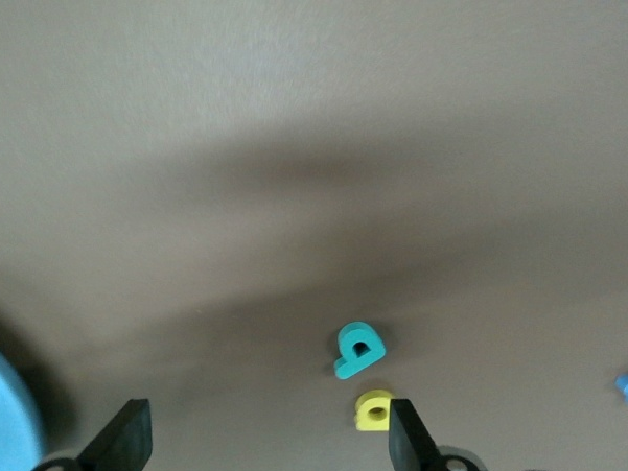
the blue plate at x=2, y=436 relative to the jaws, all three axes please
In cm, please.
15.8 left, then 4.7 down, then 6.2 forward
